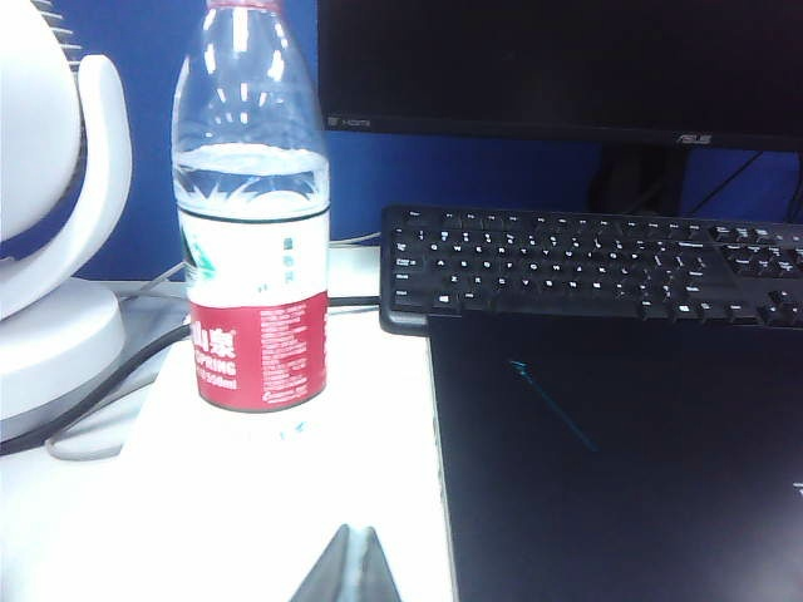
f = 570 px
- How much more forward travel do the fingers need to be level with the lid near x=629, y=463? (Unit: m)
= 0.129
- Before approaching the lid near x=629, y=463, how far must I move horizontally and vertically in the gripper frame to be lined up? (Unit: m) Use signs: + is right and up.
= (+0.107, -0.111)
